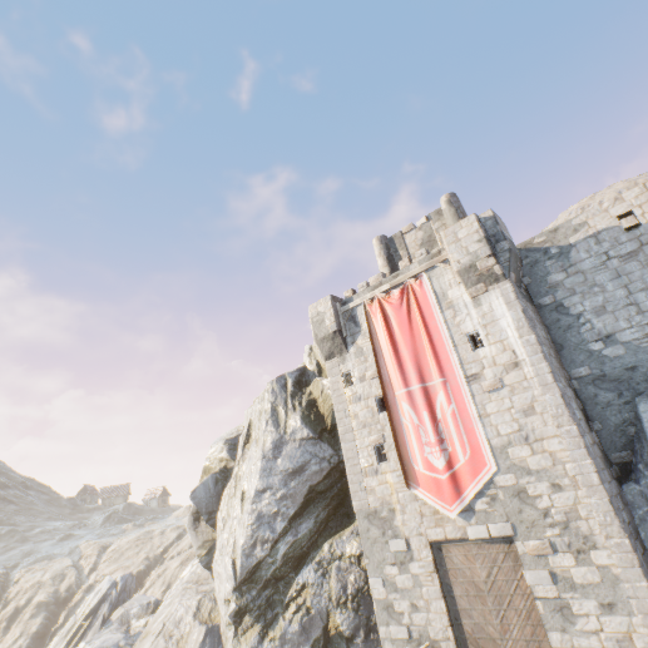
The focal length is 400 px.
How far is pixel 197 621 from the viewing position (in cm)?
2404

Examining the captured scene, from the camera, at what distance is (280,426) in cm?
2193

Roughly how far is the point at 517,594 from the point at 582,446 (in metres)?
5.07

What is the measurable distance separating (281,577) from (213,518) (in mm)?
9844

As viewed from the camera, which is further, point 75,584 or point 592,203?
point 592,203

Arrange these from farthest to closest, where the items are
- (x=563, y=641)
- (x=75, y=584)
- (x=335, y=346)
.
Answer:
(x=75, y=584) → (x=335, y=346) → (x=563, y=641)

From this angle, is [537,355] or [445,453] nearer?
[537,355]

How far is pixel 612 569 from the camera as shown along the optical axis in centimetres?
1186

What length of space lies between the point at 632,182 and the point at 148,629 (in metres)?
94.9

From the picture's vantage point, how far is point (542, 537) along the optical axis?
13.0 m

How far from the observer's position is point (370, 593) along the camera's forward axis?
17.9 m

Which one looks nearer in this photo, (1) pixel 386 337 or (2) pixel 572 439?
(2) pixel 572 439

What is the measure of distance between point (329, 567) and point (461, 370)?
10.8 metres

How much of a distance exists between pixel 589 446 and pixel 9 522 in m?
96.4

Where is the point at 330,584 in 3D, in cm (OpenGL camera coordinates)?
(23, -1132, -1850)

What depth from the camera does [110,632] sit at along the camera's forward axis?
28.9 metres

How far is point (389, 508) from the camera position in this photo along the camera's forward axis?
53.7ft

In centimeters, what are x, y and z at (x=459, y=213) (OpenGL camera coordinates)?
(737, 607, -2179)

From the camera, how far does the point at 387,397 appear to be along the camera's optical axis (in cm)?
1710

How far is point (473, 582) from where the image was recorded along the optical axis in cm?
1424

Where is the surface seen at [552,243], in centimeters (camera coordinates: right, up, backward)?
(947, 338, -1687)

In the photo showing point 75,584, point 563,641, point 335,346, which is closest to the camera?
point 563,641

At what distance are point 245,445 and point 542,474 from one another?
17.1 meters
